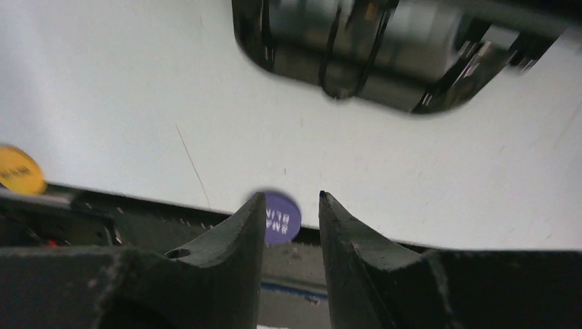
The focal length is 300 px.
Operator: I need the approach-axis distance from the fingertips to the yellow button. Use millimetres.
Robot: 78 mm
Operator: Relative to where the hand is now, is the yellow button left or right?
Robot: left
